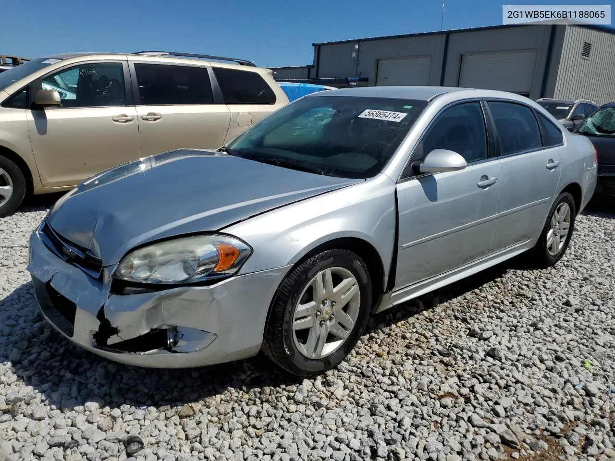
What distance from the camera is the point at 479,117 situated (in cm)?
357

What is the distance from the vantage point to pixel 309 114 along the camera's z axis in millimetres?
3646

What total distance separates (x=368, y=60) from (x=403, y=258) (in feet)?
93.5

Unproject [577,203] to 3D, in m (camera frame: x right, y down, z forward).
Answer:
(2.56, -0.25, 4.71)

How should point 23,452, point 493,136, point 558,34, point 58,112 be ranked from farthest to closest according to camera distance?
point 558,34 → point 58,112 → point 493,136 → point 23,452

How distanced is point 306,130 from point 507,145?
153cm

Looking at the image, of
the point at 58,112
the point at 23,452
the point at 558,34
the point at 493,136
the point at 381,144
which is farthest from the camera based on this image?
the point at 558,34

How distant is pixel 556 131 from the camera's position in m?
4.34

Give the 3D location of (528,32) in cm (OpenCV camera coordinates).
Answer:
(993, -892, 2233)

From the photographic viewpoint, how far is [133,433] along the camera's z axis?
2.23m

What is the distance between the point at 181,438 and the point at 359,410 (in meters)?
0.87

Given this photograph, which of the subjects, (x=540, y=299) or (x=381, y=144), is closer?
(x=381, y=144)

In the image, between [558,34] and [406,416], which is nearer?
[406,416]

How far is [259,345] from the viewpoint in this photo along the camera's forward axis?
7.83ft

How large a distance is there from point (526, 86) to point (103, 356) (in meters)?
24.3

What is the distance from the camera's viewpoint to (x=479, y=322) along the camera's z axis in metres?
3.51

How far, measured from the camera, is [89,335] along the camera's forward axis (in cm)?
224

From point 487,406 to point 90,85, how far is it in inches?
200

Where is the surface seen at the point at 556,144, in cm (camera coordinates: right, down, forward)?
(213, -74, 426)

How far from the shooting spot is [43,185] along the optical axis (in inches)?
208

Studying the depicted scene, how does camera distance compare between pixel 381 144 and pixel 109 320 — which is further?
pixel 381 144

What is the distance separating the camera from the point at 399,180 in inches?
113

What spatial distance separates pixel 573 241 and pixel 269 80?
4.32 metres
